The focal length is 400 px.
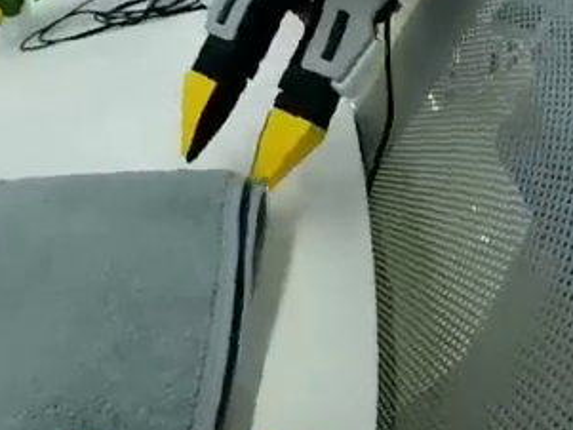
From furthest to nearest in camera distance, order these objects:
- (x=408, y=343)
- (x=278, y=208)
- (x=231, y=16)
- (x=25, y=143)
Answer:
(x=25, y=143), (x=278, y=208), (x=231, y=16), (x=408, y=343)

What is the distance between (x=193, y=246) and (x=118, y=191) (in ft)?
0.21

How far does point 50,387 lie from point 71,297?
0.04 metres

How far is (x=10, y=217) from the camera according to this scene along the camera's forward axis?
7.76 inches

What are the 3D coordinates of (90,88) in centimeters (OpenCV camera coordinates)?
(-18.5, -13.0, 34.9)

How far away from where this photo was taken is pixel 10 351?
136mm

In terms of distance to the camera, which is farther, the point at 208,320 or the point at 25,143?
the point at 25,143

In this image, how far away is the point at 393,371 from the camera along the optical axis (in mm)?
163

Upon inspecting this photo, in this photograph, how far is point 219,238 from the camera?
7.06 inches

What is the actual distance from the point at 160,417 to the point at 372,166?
20.0 cm

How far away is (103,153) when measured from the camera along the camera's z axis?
0.868 feet

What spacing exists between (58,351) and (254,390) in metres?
0.08

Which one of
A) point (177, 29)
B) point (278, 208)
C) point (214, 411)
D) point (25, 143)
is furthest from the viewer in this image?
point (177, 29)

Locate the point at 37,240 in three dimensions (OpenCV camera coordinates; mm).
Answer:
(-130, 11, 183)

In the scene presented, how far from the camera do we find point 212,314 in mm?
151

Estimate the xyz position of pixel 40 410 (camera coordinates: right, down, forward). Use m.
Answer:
(-0.090, 0.073, 0.118)

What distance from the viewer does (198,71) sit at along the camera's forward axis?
20.3 centimetres

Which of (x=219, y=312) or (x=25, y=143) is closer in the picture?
(x=219, y=312)

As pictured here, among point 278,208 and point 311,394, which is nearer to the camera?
point 311,394

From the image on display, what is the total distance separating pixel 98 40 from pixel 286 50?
0.27 m

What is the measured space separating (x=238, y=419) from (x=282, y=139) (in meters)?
0.12

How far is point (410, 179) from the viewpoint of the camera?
0.23 metres

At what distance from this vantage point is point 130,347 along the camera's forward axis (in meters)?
0.14
